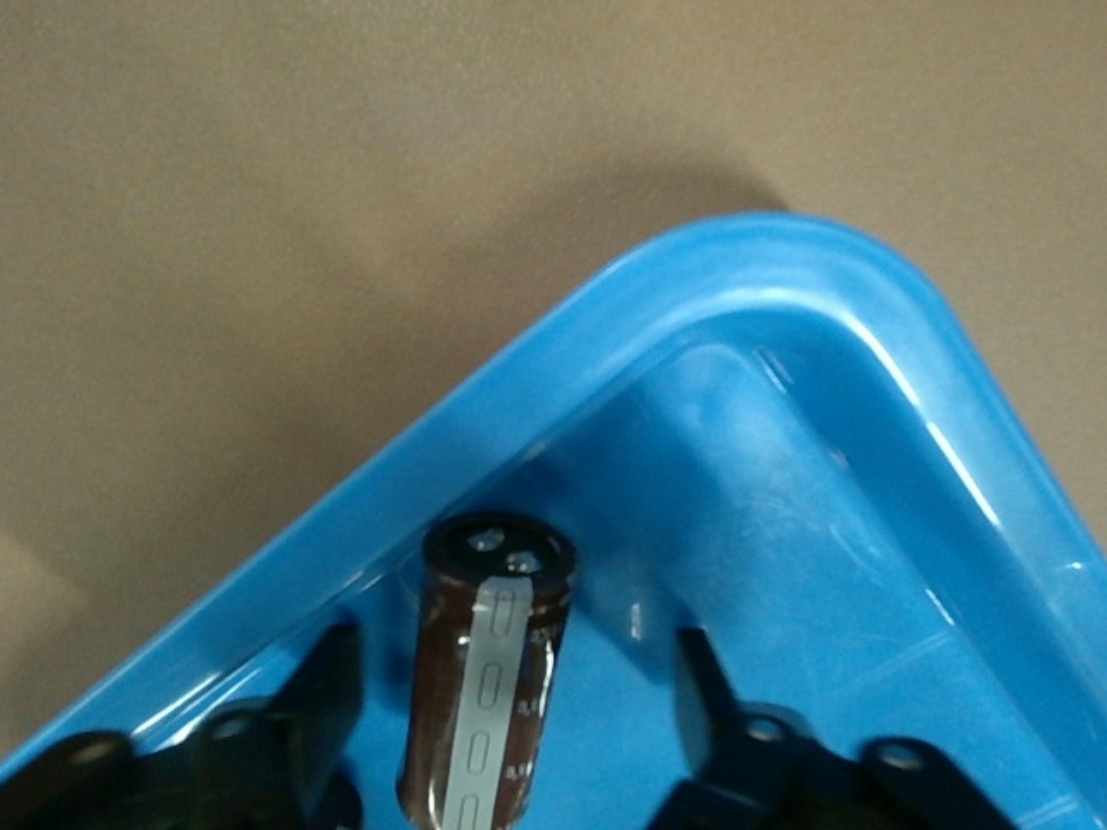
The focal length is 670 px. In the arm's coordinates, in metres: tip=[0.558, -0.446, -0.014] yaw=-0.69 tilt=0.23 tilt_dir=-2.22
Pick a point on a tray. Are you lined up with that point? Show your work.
Tray: pixel (779, 279)
Spot straight below the gripper: (516, 675)
Offset right in the image ≈ 0.043 m
Offset up in the image ≈ 0.099 m
Image right, in the arm's axes = (cos(yaw), sin(yaw)) = (cos(-0.69), sin(-0.69)) = (0.771, -0.637)
Image up, in the arm's axes = (-sin(yaw), cos(yaw)) = (0.637, 0.771)
Move = offset right × image right + offset up × image up = 0.043 × (0.771, -0.637) + 0.099 × (0.637, 0.771) = (0.096, 0.049) m
New position = tip + move = (0.558, -0.446) + (0.096, 0.049) = (0.654, -0.397) m
Length of the move = √(0.096² + 0.049²) = 0.108 m
Lined up (within 0.02 m)? 0.108 ≥ 0.02, so no
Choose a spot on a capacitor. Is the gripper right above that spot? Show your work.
Capacitor: pixel (486, 676)
Spot straight below the gripper: (516, 675)
Offset right in the image ≈ -0.002 m
Offset up in the image ≈ 0.029 m
Image right, in the arm's axes = (cos(yaw), sin(yaw)) = (cos(-0.69), sin(-0.69)) = (0.771, -0.637)
Image up, in the arm's axes = (-sin(yaw), cos(yaw)) = (0.637, 0.771)
Move = offset right × image right + offset up × image up = -0.002 × (0.771, -0.637) + 0.029 × (0.637, 0.771) = (0.017, 0.024) m
New position = tip + move = (0.558, -0.446) + (0.017, 0.024) = (0.575, -0.422) m
Length of the move = √(0.017² + 0.024²) = 0.029 m
Lined up (within 0.02 m)? 0.029 ≥ 0.02, so no
